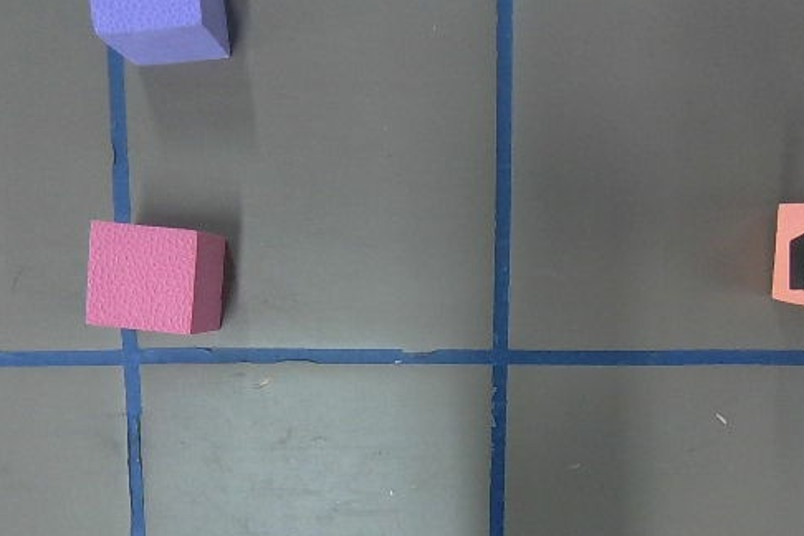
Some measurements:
Question: Please work out how wide the pinkish-red block @ (156, 278) is. Use a full sentence.
Answer: The pinkish-red block @ (156, 278) measures 7.8 centimeters across.

Question: From this vantage point, how far off is the purple block @ (156, 25)? Use a full sentence.
Answer: The range from the camera to the purple block @ (156, 25) is 41.5 centimeters.

